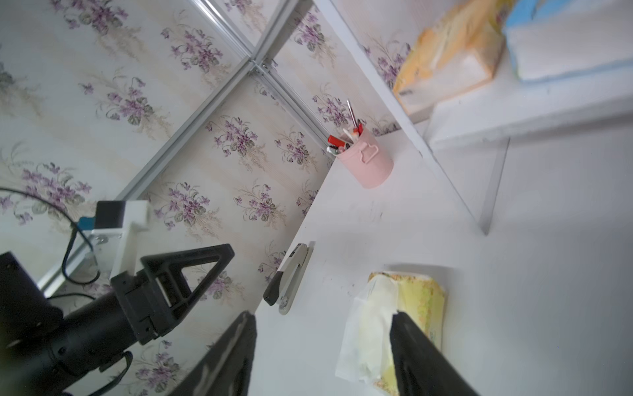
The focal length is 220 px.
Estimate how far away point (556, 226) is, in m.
0.245
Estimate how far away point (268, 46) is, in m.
0.595
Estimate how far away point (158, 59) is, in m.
0.548
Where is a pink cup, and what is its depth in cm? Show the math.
Position in the image: (366, 160)
Edges: (353, 144), (384, 180)
Size in pixels = sqrt((384 - 353)^2 + (180 - 144)^2) = 48 px
Physical size ≈ 10.9 cm
Distance = focal length * physical size / size in pixels = 220 * 10.9 / 48 = 50.0 cm
